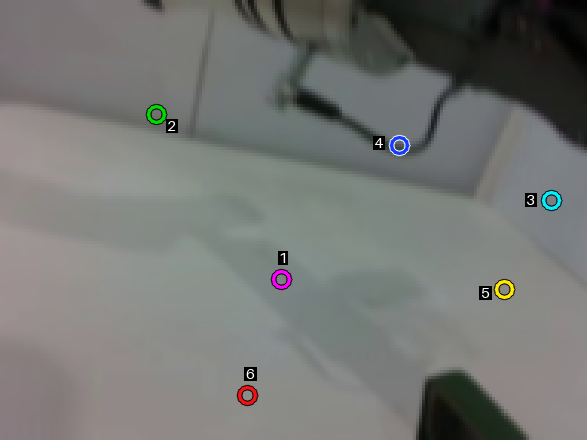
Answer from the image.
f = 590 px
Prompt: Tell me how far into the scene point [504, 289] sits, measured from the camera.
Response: Somewhere near 53.7 cm.

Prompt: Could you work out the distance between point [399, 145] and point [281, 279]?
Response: Somewhere around 32.9 cm.

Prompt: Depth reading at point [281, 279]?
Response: Close to 43.1 cm.

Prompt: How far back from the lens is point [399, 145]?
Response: The depth is 70.0 cm.

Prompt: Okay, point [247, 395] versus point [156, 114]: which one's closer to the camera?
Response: Point [247, 395] is closer to the camera.

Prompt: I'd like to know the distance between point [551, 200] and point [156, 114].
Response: Estimated: 43.2 cm.

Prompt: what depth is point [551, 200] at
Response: It's about 64.1 cm away.

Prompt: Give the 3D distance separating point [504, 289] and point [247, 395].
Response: That's roughly 31.3 cm.

